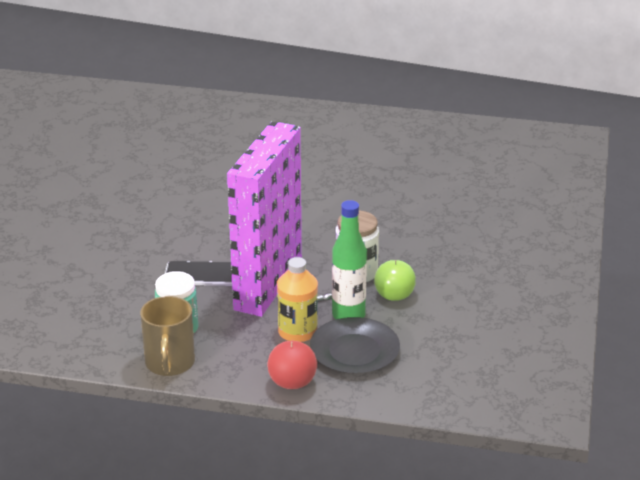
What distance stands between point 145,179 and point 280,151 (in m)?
0.56

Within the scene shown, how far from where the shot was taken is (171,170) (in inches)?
112.78

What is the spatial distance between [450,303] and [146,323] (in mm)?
570

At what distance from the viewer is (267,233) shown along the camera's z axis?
2376 mm

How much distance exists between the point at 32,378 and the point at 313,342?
48.4cm

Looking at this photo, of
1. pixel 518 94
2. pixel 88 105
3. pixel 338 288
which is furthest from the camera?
pixel 518 94

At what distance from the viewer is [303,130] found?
3.01 meters

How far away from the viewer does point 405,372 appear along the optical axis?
2306mm

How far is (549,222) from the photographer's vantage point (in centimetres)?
269.5

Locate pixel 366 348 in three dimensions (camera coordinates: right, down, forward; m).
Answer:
(0.081, 0.188, 2.354)

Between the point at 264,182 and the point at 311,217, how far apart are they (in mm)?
412

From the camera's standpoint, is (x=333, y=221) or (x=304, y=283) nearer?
(x=304, y=283)

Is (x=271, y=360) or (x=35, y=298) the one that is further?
(x=35, y=298)

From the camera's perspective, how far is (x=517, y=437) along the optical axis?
2.17 metres

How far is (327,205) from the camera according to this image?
2.75 meters

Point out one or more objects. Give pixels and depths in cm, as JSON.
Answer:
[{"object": "mug", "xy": [168, 335], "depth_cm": 225.1}, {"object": "phone", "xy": [204, 272], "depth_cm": 253.8}]

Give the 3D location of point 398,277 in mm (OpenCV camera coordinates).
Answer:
(141, 67, 2434)

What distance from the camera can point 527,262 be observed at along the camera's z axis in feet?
8.46
